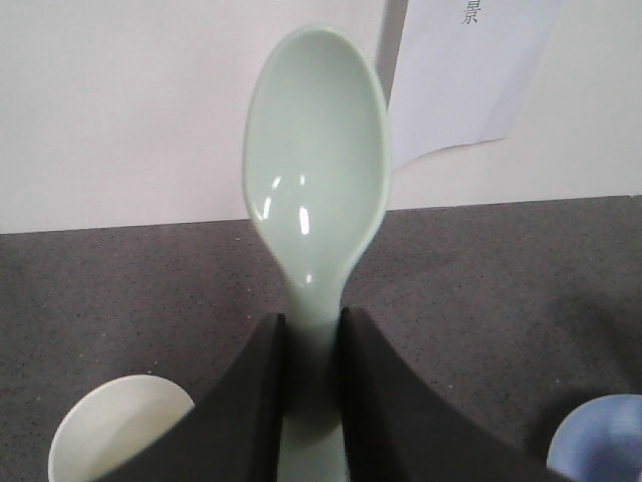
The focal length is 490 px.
1. What's the depth to the spot at 233,32? (Unit: mm) Leave out the unit.
463
2. How much distance separates the camera from the spot at 557,215? (Unit: mm) Leave out the unit.
671
3. Is the spot at 235,197 in excess of 1100 millimeters from the lens?
no
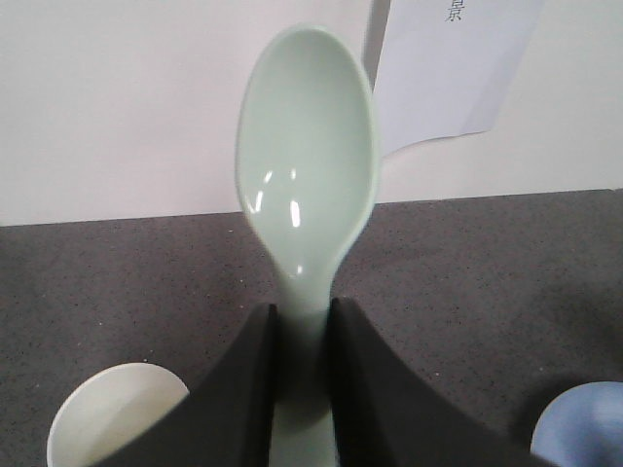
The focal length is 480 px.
4. What's the depth to the spot at 283,69? (Unit: mm) Leave out the unit.
131
5. How much distance separates the camera from the spot at 530,340? (Unit: mm) Leave out the unit.
509
6. Is the spot at 471,239 in excess of 300 millimeters from the lens?
yes
